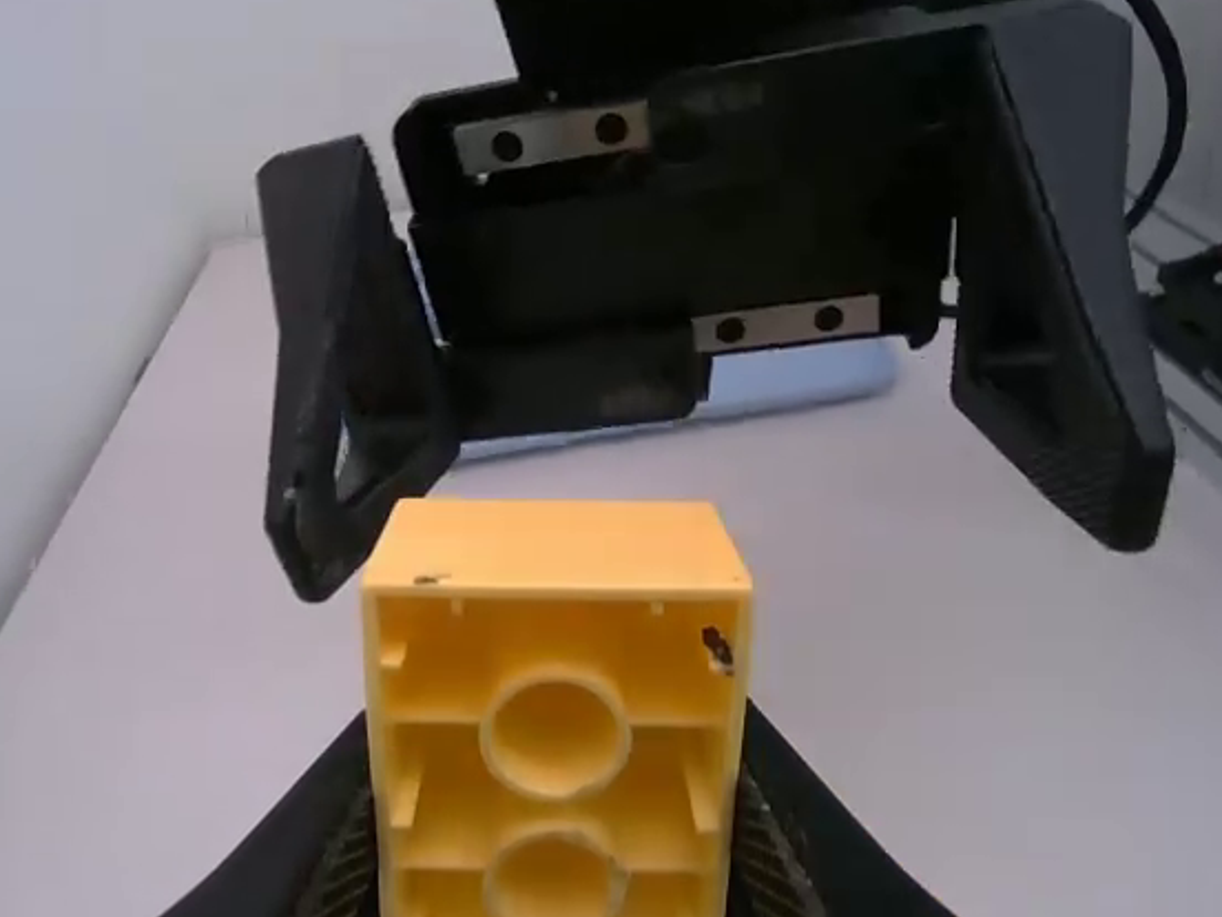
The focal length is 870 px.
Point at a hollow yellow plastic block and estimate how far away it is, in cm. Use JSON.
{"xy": [558, 643], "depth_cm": 7.0}
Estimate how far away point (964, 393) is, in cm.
15.3
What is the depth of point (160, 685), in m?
0.445
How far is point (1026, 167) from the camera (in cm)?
11.4
